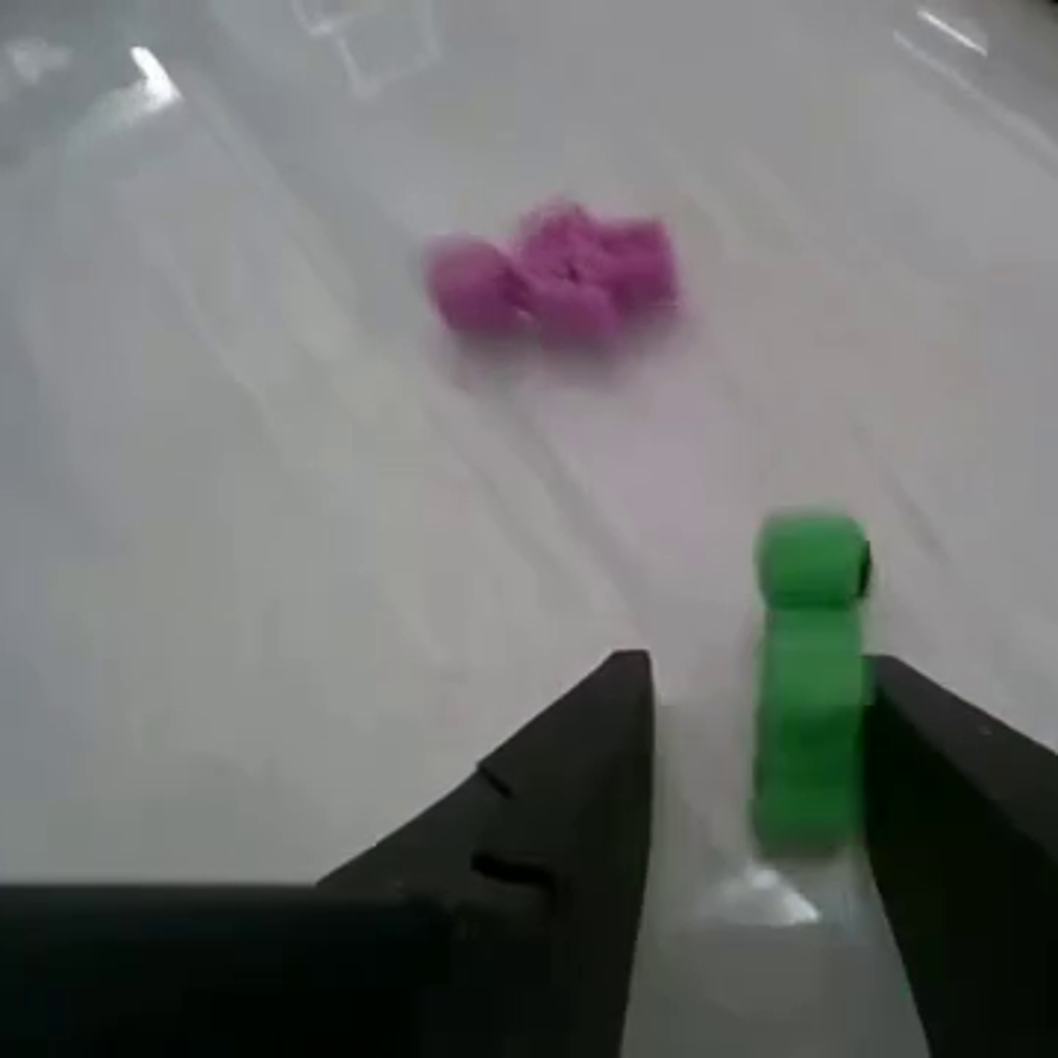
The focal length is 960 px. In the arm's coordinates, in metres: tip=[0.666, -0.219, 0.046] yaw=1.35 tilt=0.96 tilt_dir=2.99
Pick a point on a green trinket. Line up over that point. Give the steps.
Green trinket: at (812, 674)
Going straight down, the gripper lands at: (756, 698)
Gap right in the image ≈ 0.007 m
Gap up in the image ≈ 0.003 m
Image right, in the arm's axes = (cos(yaw), sin(yaw)) = (cos(1.35), sin(1.35)) = (0.219, 0.976)
Image up, in the arm's axes = (-sin(yaw), cos(yaw)) = (-0.976, 0.219)
Move = gap right × image right + gap up × image up = 0.007 × (0.219, 0.976) + 0.003 × (-0.976, 0.219) = (-0.001, 0.007) m
Target = tip + move = (0.666, -0.219) + (-0.001, 0.007) = (0.665, -0.212) m
Length of the move = √((-0.001)² + 0.007²) = 0.007 m
Lined up before the move (within 0.02 m)? 0.007 < 0.02, so yes
